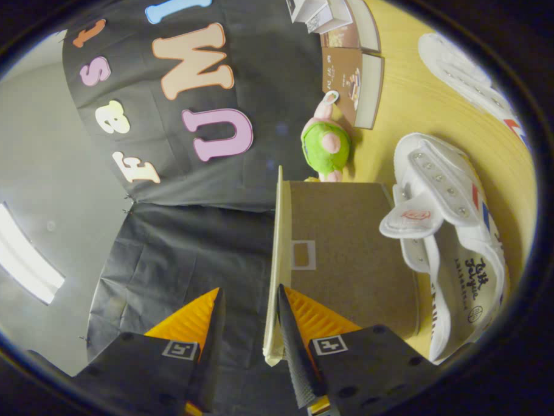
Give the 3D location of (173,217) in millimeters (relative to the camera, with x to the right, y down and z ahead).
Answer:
(-656, 65, 1152)

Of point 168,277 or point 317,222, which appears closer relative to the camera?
point 317,222

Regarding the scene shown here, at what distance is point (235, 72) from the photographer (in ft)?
1.972

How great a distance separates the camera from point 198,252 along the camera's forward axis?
38.06 inches

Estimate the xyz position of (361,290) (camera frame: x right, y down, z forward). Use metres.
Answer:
(0.083, 0.089, 0.163)

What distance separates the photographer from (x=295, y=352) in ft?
0.211

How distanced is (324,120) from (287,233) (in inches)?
13.79

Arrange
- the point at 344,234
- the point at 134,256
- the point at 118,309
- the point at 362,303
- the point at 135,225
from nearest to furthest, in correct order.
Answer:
the point at 362,303
the point at 344,234
the point at 118,309
the point at 134,256
the point at 135,225

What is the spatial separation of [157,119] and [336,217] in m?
0.972

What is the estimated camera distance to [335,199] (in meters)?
0.258

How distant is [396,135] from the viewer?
0.767 ft

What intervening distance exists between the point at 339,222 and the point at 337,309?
0.115 metres

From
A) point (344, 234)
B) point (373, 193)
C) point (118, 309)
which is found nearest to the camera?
point (344, 234)

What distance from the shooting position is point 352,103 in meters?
0.294

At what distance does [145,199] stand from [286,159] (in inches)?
43.14

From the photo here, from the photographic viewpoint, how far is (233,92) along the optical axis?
0.678m

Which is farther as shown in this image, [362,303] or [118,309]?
[118,309]

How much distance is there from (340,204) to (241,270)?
77.7 cm

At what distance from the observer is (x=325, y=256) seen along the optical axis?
0.639 ft

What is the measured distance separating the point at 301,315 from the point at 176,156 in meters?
1.097

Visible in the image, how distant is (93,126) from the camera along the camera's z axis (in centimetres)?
71.0

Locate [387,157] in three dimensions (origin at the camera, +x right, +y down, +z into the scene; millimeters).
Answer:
(178, -91, 273)

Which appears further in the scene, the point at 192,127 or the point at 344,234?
the point at 192,127
